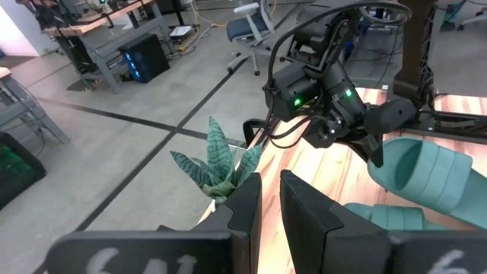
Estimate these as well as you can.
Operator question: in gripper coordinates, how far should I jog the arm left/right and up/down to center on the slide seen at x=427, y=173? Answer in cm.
right 28.6; down 13.4

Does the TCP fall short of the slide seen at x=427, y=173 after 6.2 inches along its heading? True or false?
true

